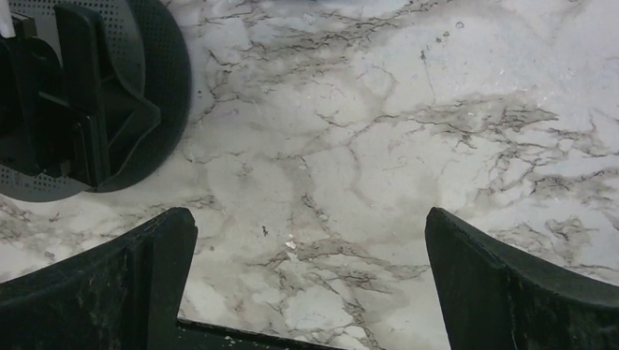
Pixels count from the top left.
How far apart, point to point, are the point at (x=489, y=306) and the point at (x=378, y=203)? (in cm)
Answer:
approx. 24.2 centimetres
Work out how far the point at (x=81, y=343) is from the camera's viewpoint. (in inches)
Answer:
approx. 3.3 inches
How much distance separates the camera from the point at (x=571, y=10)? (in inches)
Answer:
approx. 11.4 inches
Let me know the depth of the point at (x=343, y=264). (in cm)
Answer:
approx. 34.2 centimetres
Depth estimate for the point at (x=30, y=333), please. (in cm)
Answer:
approx. 6.9 centimetres
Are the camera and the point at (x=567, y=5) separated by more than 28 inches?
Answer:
no
